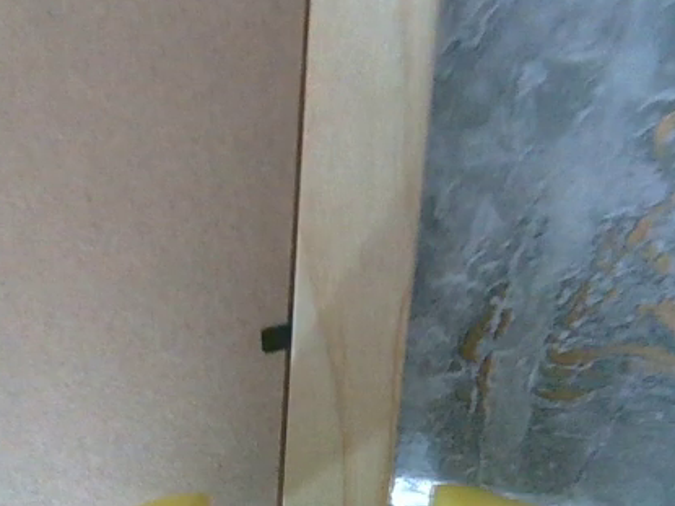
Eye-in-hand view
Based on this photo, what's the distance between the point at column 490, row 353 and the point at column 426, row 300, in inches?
0.5 in
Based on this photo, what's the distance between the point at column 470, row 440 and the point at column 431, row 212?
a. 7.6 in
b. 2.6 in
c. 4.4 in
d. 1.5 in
d. 1.5 in
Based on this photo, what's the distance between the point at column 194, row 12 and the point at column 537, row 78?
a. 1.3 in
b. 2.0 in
b. 2.0 in
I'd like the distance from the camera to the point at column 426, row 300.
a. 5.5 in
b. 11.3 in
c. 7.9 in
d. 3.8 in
d. 3.8 in
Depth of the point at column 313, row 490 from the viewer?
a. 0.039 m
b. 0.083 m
b. 0.083 m
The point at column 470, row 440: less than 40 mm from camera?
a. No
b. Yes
a. No
